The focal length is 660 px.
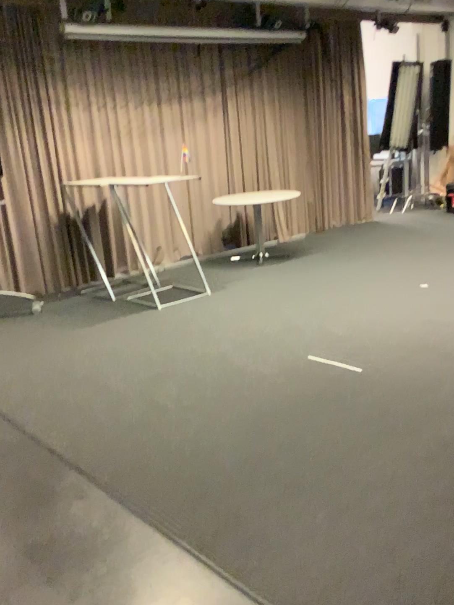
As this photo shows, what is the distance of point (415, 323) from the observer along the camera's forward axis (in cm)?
483

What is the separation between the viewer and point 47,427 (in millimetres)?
3626

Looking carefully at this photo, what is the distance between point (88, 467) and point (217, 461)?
606 millimetres

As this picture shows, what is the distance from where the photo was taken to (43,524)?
8.93 ft

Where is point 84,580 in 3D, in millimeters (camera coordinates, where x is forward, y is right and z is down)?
(2343, -492, 966)

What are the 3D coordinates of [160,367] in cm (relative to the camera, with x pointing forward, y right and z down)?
(440, -44, 43)

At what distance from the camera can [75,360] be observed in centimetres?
462

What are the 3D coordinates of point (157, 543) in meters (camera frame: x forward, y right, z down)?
(2.53, -0.26, 0.91)

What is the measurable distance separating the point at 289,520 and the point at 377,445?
2.37 ft

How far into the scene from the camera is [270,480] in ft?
9.42

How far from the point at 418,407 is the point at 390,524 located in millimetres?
1069

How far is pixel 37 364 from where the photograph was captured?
458 cm

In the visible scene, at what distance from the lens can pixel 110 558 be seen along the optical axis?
96.7 inches

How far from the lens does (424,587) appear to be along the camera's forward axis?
7.06 ft

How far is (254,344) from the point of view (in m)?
4.70
